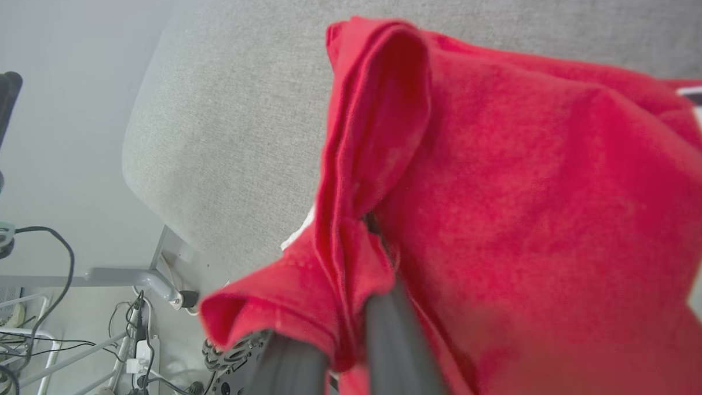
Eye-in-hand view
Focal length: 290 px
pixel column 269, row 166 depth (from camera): 22 centimeters
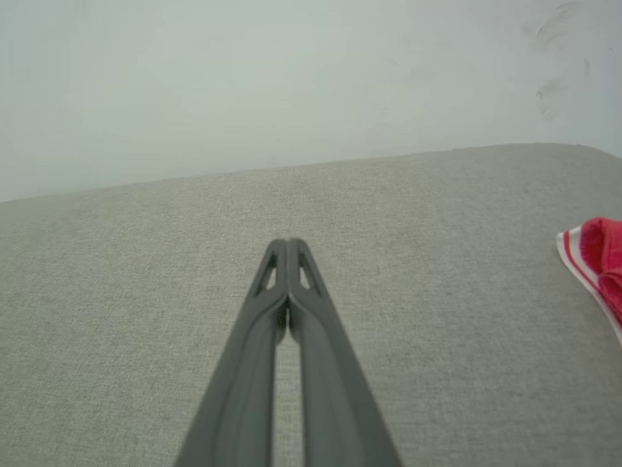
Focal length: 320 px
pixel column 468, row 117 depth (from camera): 56 centimeters
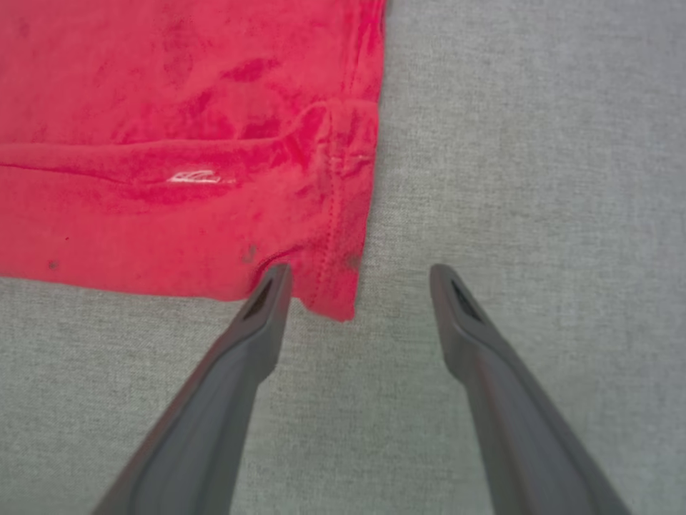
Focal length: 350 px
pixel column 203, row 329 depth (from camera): 14 centimeters
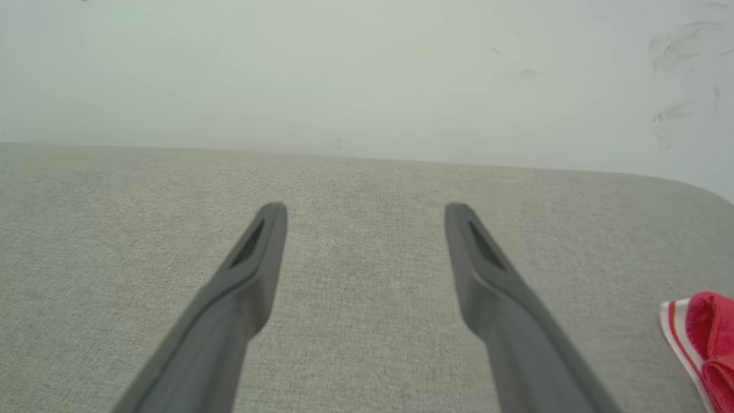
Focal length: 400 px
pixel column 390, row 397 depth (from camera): 22 centimeters
